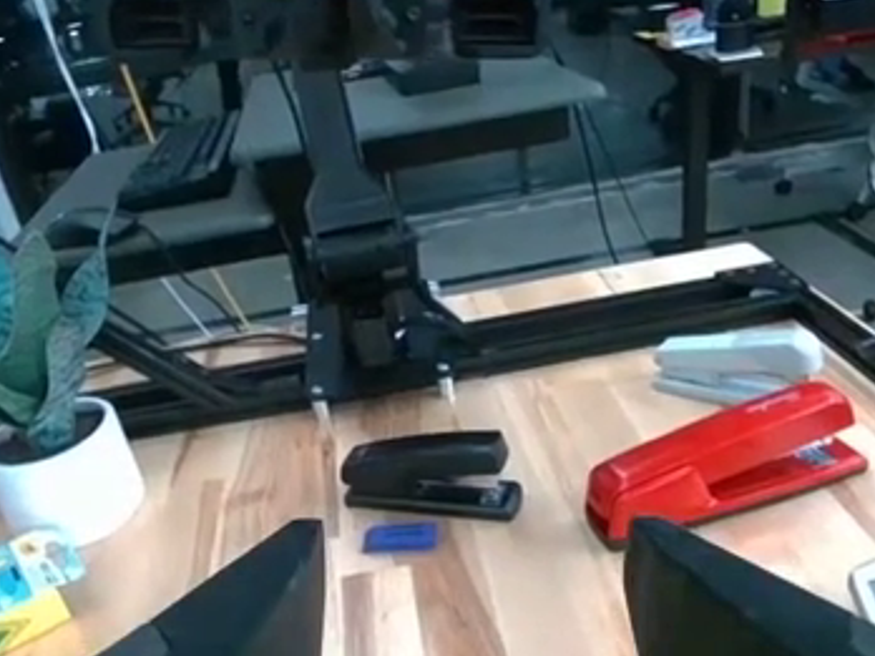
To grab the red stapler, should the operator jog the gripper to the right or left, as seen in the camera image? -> Right.
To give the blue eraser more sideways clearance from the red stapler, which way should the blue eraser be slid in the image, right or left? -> Left.
